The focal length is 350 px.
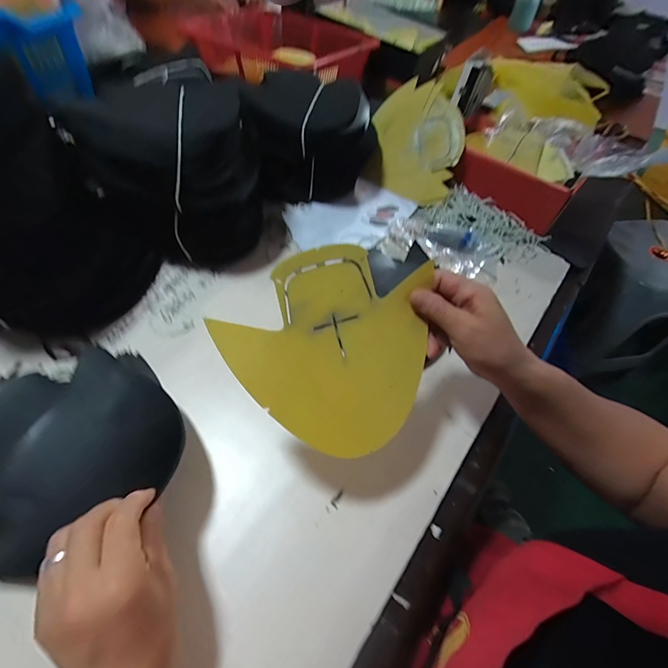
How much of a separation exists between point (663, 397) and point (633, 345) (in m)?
0.33

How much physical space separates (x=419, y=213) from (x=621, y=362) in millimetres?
988

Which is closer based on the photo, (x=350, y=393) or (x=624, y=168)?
(x=350, y=393)

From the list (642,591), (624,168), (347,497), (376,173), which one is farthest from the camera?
(376,173)

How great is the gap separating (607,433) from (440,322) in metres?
0.19

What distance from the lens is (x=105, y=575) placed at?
0.739 ft

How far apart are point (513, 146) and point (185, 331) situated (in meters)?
0.60

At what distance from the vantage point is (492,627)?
0.21 metres

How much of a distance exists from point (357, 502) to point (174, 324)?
32.5 cm

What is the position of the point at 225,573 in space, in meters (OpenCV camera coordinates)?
(-0.100, 0.221, 0.326)

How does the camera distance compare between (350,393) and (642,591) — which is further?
(350,393)

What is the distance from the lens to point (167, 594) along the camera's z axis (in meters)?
0.25

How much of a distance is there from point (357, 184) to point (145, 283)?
0.40 meters

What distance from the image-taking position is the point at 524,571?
0.24 m

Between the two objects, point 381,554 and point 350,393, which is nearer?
point 350,393

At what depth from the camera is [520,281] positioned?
536 mm

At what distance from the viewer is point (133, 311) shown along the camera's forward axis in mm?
487

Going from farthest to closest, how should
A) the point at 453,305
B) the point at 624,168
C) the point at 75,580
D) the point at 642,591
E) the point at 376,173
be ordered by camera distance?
1. the point at 376,173
2. the point at 624,168
3. the point at 453,305
4. the point at 75,580
5. the point at 642,591

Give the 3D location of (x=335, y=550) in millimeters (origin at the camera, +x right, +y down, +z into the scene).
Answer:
(2, 210, 344)

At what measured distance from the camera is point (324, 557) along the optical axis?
1.117 feet

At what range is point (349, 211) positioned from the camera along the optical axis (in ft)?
2.06

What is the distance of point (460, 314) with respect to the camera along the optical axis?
1.036 feet

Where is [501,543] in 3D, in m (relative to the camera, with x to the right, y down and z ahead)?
(0.214, 0.269, 0.454)
